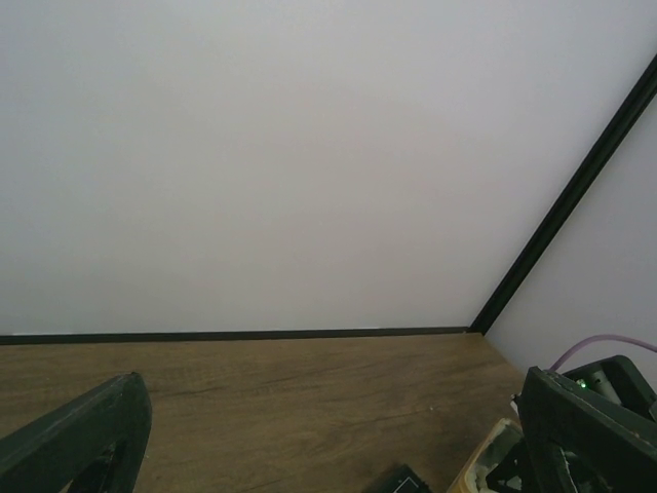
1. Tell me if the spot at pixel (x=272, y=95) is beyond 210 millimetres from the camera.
Yes
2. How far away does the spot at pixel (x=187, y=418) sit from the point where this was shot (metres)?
0.470 metres
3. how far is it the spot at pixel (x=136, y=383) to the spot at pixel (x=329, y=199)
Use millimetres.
511 millimetres
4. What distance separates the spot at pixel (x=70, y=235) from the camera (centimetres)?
45.9 centimetres
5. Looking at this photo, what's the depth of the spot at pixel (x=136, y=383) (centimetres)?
9.0 centimetres
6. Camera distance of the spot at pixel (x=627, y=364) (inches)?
16.0 inches
